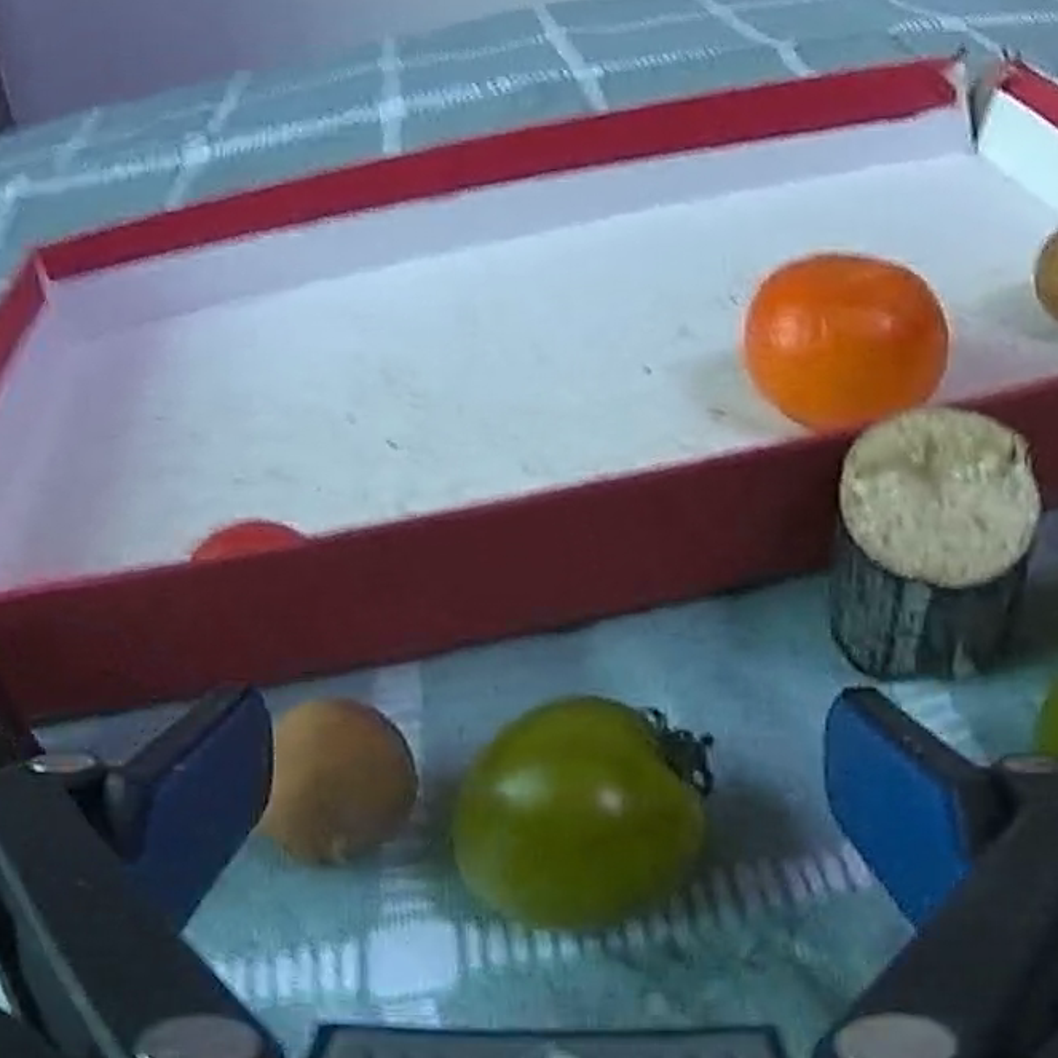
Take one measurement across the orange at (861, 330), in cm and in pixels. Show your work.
Real size ≈ 4.4 cm
Endpoints: (749, 376), (939, 299)
Size in the image = √((939 − 749)² + (376 − 299)²) = 205 px
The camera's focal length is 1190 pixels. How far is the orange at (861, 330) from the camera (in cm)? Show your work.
Depth = focal length × real size / size in the image = 1190 × 4.4 / 205 = 25.5 cm
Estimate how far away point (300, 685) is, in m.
0.214
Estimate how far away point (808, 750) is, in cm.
18.4
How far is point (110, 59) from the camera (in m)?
1.251
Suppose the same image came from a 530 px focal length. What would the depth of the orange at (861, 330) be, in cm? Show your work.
Depth = focal length × real size / size in the image = 530 × 4.4 / 205 = 11.4 cm
